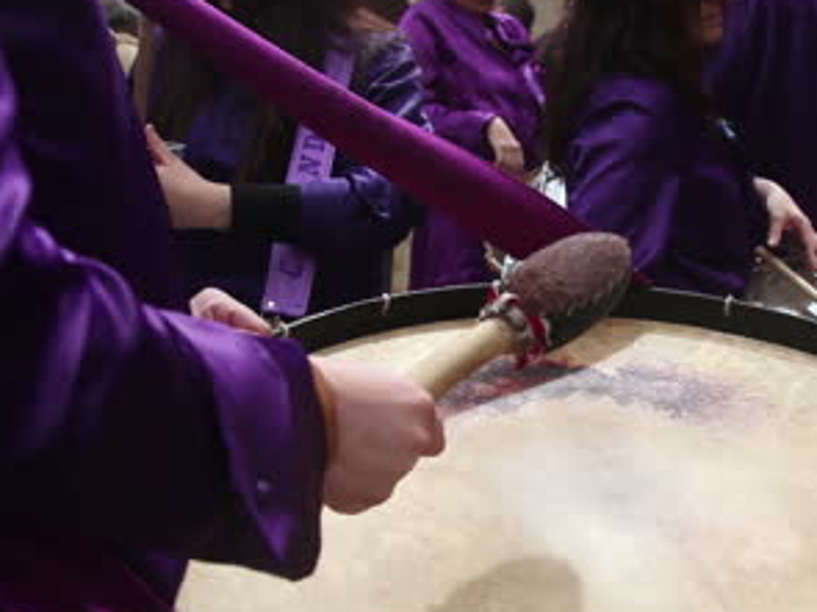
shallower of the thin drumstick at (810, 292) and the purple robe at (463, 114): thin drumstick
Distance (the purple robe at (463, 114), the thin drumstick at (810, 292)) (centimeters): 120.1
